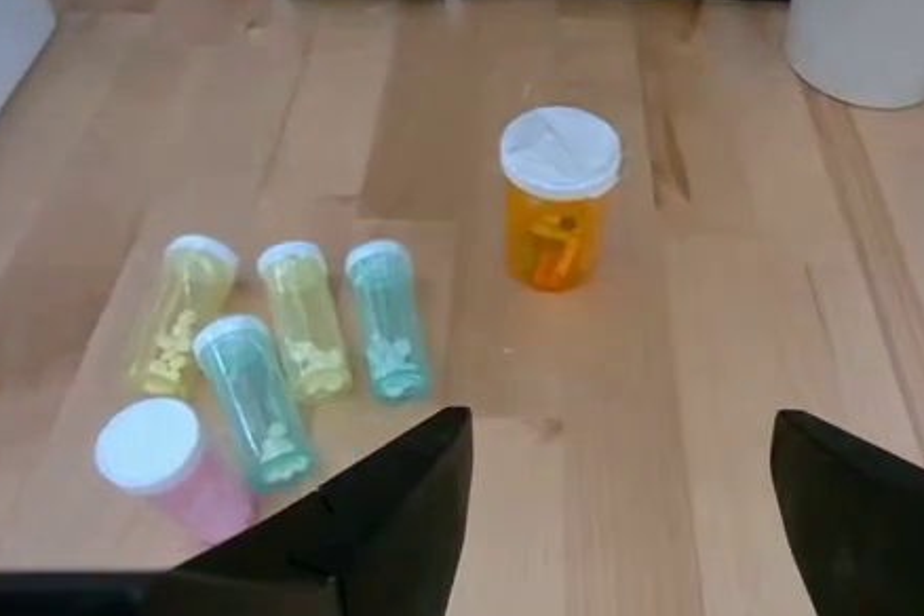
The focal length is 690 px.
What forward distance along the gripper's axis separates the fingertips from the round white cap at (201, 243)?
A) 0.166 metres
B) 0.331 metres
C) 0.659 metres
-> A
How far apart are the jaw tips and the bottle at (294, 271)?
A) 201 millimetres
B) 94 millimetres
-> A
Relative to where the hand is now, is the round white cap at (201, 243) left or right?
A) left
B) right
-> A
